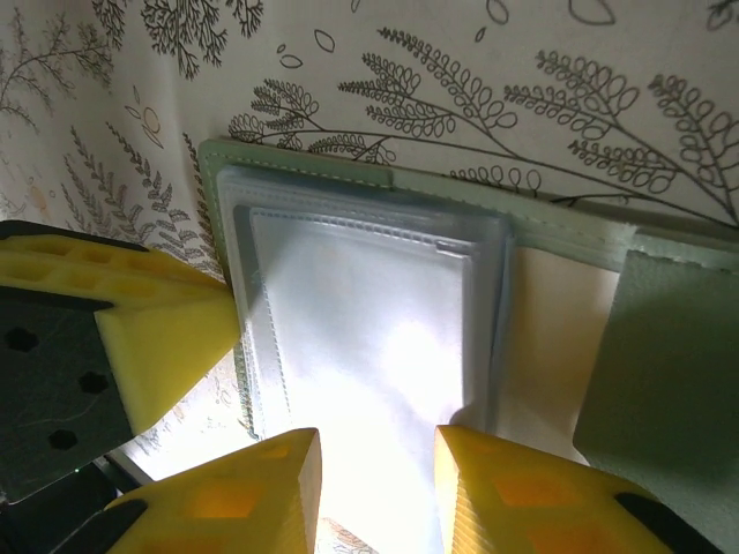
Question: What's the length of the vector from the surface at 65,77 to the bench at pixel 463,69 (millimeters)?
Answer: 148

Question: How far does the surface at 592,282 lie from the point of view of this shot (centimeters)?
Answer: 7.4

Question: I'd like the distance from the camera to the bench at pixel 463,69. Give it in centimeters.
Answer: 7.4

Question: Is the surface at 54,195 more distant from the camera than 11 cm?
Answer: yes

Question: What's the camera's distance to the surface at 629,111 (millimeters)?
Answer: 62

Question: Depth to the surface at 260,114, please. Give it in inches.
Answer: 4.1

